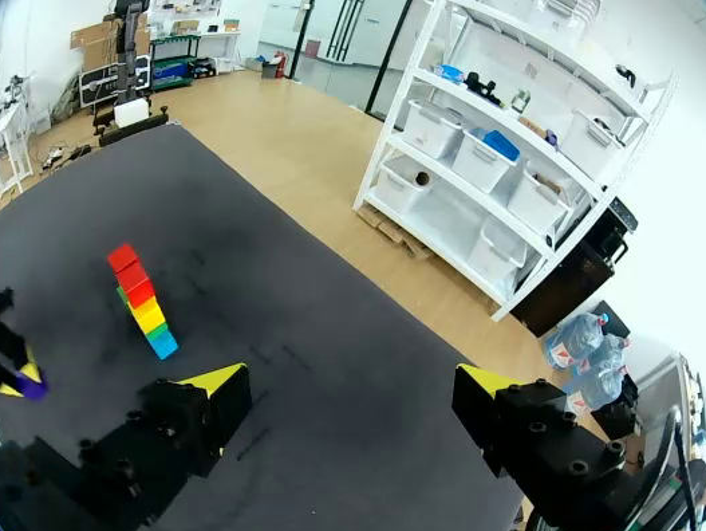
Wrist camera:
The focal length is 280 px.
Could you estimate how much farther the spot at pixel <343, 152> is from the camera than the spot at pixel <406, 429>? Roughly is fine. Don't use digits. one hundred eighty-nine centimetres
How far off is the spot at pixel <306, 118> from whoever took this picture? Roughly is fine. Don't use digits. two hundred forty-five centimetres
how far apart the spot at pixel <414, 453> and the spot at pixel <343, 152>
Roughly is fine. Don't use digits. two hundred twenty-four centimetres
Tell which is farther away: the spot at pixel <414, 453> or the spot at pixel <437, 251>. the spot at pixel <437, 251>
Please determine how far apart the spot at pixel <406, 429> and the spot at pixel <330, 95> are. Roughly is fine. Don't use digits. three hundred sixty-two centimetres
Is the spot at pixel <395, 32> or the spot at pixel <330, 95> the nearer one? the spot at pixel <395, 32>
